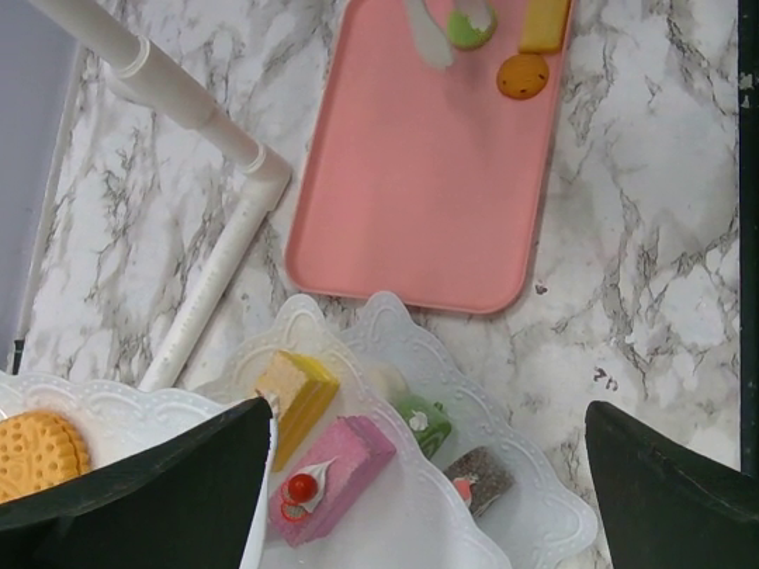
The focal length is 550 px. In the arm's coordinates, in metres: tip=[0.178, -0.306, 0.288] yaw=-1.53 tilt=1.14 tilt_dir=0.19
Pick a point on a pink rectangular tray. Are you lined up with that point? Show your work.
Pink rectangular tray: pixel (420, 195)
Spot straight below the gripper: (562, 454)
Error right in the image ≈ -0.106 m
Error up in the image ≈ 0.220 m
Image right, in the arm's axes = (cos(yaw), sin(yaw)) = (cos(-1.53), sin(-1.53)) = (0.041, -0.999)
Image up, in the arm's axes = (-sin(yaw), cos(yaw)) = (0.999, 0.041)
Move = error right × image right + error up × image up = -0.106 × (0.041, -0.999) + 0.220 × (0.999, 0.041) = (0.215, 0.115) m
Target = tip + move = (0.178, -0.306) + (0.215, 0.115) = (0.393, -0.191) m
Length of the move = √(0.215² + 0.115²) = 0.244 m
Lined up (within 0.02 m)? 0.244 ≥ 0.02, so no
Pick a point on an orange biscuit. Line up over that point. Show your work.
Orange biscuit: pixel (42, 453)
Spot straight below the gripper: (562, 454)
Error right in the image ≈ -0.151 m
Error up in the image ≈ -0.008 m
Image right, in the arm's axes = (cos(yaw), sin(yaw)) = (cos(-1.53), sin(-1.53)) = (0.041, -0.999)
Image up, in the arm's axes = (-sin(yaw), cos(yaw)) = (0.999, 0.041)
Move = error right × image right + error up × image up = -0.151 × (0.041, -0.999) + (-0.008) × (0.999, 0.041) = (-0.014, 0.151) m
Target = tip + move = (0.178, -0.306) + (-0.014, 0.151) = (0.164, -0.155) m
Length of the move = √((-0.014)² + 0.151²) = 0.152 m
Lined up before moving (within 0.02 m)? 0.152 ≥ 0.02, so no
